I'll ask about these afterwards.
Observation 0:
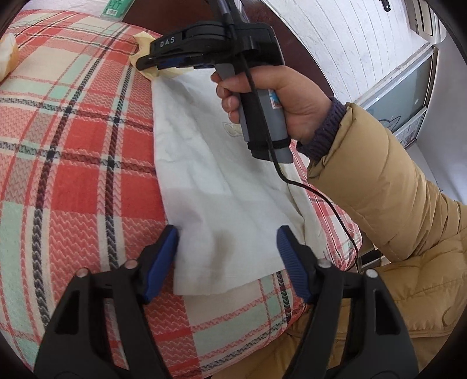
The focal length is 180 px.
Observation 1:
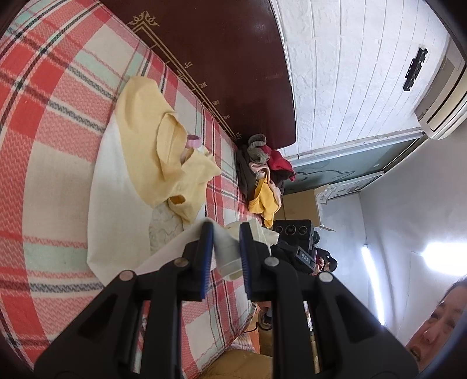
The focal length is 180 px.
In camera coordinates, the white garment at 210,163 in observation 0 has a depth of 17.3 centimeters.
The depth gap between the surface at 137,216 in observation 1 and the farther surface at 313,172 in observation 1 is 106.3 centimeters.
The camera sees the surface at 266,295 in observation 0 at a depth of 14.7 centimeters.
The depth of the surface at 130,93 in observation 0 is 16.1 centimeters.
